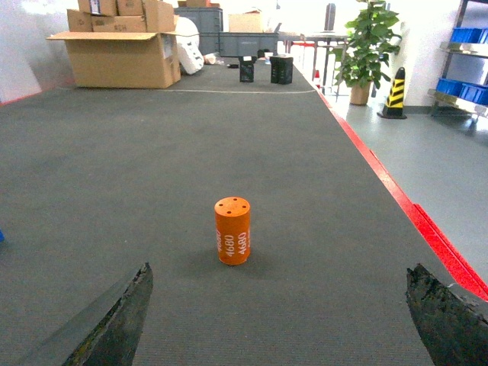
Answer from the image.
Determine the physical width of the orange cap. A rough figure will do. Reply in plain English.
Something like 42mm.
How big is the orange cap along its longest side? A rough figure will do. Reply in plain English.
91mm, roughly.
